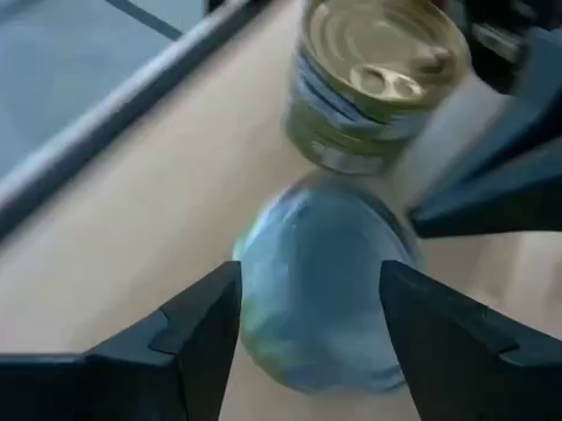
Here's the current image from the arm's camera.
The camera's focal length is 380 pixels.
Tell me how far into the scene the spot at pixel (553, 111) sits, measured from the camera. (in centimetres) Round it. 12
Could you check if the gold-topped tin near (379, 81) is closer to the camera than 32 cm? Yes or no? Yes
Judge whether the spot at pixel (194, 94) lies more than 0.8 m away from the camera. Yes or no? No
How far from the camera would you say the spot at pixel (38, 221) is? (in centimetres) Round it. 31
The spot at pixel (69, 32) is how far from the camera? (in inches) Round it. 60
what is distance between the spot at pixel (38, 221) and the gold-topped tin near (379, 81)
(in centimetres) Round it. 29
